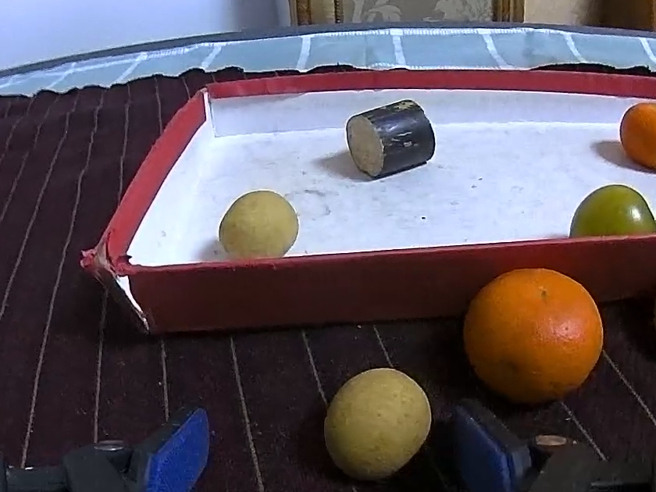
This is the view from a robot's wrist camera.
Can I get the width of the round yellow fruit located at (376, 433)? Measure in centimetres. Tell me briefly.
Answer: It's about 3.0 cm across.
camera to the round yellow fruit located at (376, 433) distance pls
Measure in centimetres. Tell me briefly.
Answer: Looks like 14.3 cm.
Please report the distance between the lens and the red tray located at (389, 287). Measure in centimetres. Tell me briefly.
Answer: About 18.7 cm.
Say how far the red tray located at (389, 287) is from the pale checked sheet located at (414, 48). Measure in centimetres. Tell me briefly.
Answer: 40.0 cm or so.
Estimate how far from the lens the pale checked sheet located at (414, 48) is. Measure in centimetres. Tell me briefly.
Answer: Roughly 51.8 cm.
